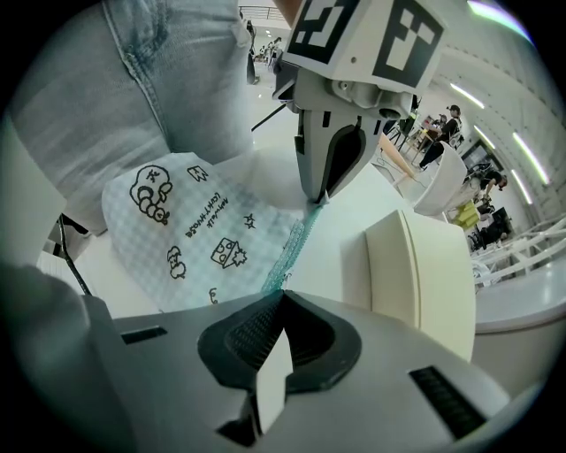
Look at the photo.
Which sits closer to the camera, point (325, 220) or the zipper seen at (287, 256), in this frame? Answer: the zipper seen at (287, 256)
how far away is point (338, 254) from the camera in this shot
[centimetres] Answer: approximately 14.4 cm
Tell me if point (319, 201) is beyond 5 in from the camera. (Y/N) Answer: Y
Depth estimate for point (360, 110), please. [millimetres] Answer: approximately 81 mm
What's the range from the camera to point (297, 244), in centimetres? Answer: approximately 12.5 cm
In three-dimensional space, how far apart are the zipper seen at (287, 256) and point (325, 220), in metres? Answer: approximately 0.071 m
